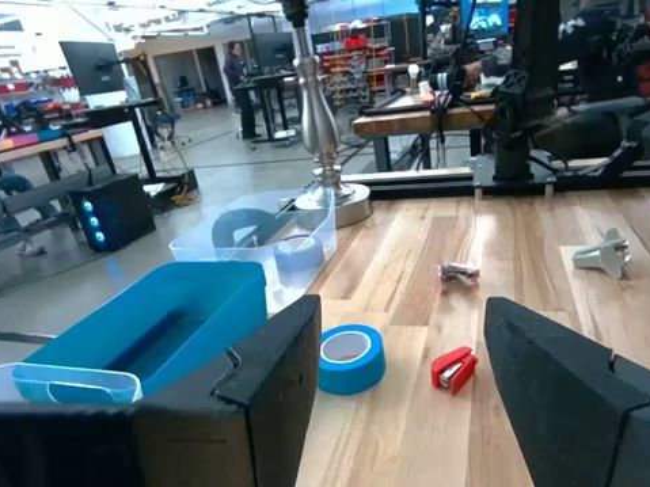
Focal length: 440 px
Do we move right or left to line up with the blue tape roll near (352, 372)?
Left
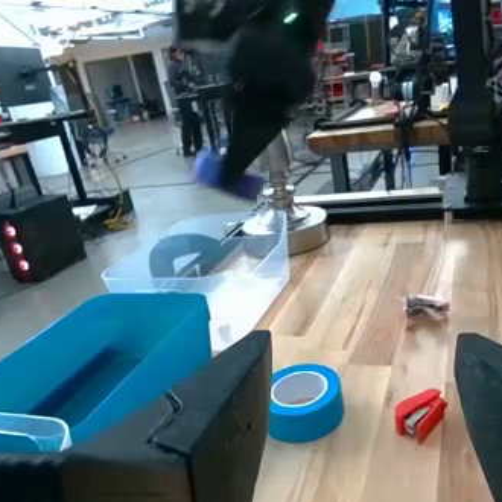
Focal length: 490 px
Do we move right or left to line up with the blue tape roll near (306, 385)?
Left
